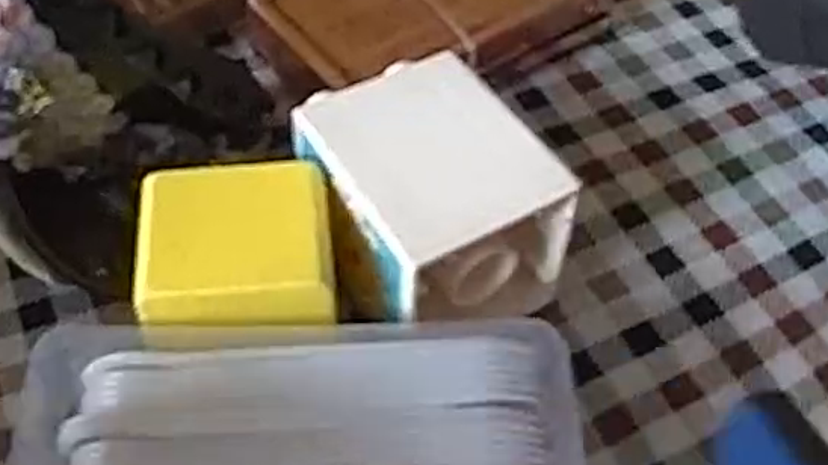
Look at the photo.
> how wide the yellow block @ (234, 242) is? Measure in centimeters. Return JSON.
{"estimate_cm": 2.9}
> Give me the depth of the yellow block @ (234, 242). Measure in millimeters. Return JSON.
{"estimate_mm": 138}
